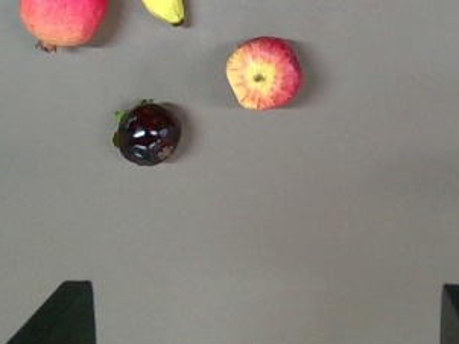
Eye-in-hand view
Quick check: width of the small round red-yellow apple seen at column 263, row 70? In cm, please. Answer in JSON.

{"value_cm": 6.3}

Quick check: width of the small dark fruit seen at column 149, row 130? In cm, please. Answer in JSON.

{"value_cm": 5.8}

